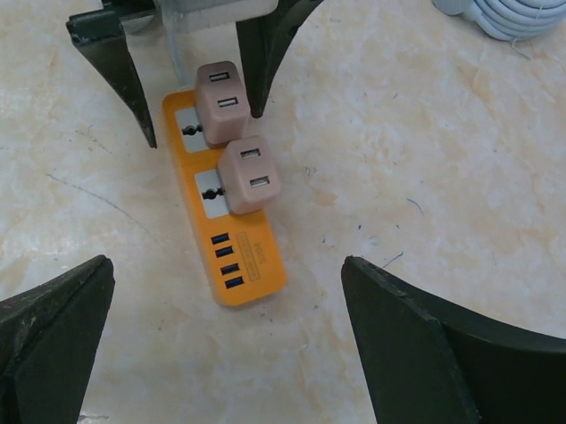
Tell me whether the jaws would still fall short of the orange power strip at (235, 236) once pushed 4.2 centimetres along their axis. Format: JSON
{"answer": true}
